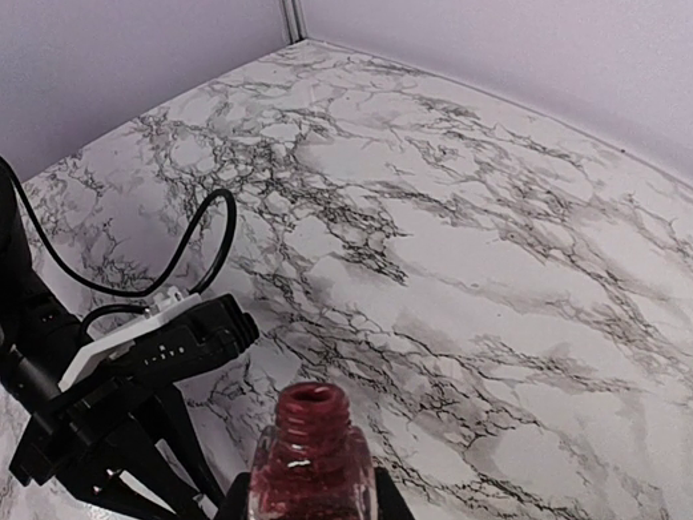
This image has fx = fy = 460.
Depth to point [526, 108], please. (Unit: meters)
0.547 meters
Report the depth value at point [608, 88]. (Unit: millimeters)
466 millimeters
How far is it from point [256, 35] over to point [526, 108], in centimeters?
54.3 centimeters
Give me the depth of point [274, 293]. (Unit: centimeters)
37.1 centimeters
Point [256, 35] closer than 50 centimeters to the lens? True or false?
false
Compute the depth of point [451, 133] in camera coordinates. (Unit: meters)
0.514 meters
